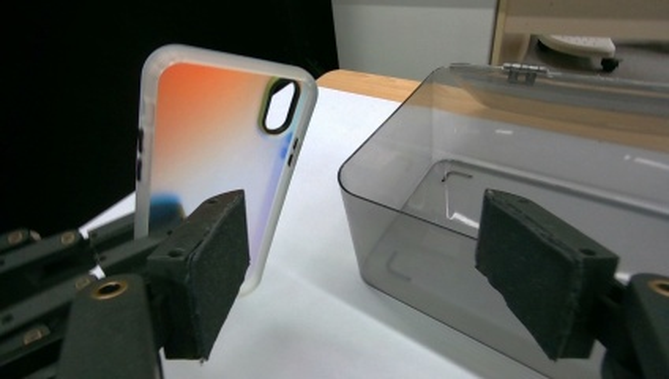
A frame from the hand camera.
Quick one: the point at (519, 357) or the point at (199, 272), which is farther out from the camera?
Farther: the point at (519, 357)
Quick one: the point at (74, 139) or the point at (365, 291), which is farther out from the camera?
Farther: the point at (74, 139)
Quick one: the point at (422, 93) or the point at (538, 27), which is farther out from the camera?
Farther: the point at (538, 27)
